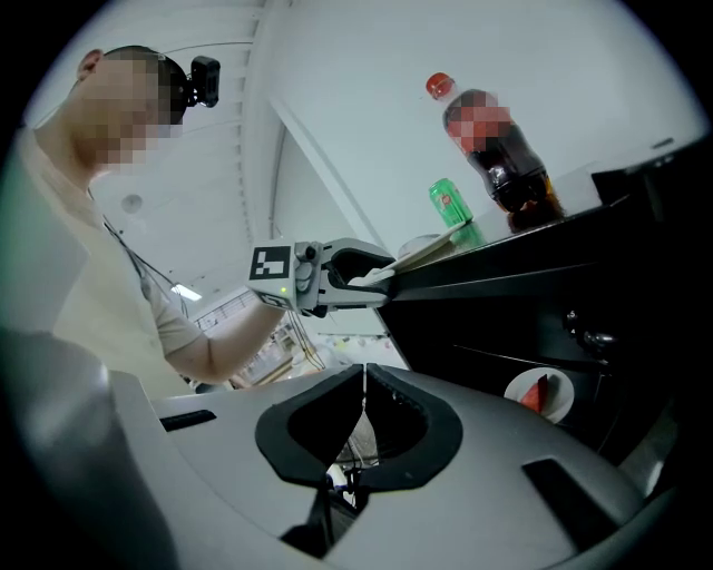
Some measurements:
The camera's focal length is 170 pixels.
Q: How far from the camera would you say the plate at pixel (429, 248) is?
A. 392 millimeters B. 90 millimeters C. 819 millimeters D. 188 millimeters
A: D
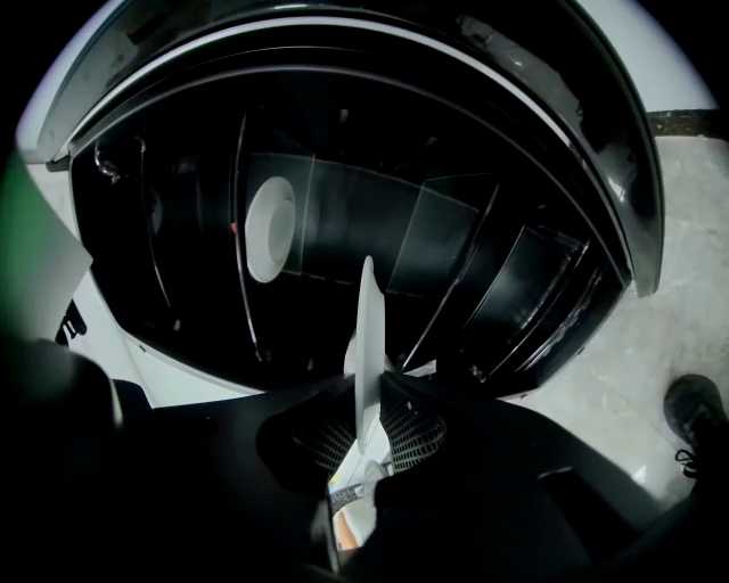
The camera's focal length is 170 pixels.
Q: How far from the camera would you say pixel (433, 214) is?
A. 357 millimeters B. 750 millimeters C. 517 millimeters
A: A
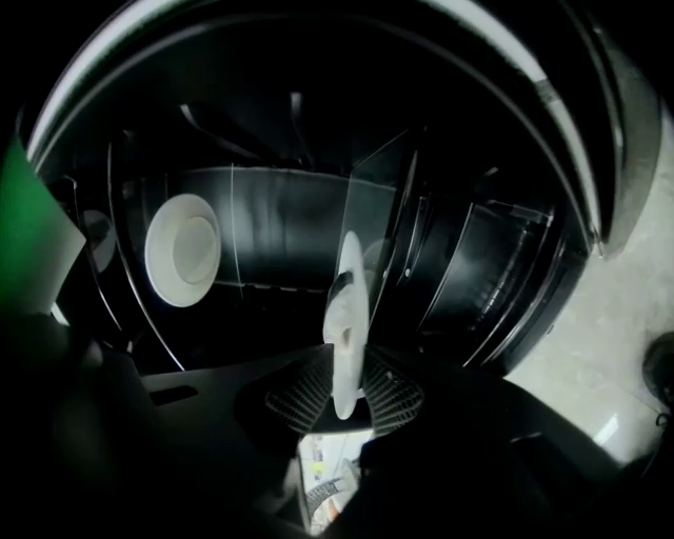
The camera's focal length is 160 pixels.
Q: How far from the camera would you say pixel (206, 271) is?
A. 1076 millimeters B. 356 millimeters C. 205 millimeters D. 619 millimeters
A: C
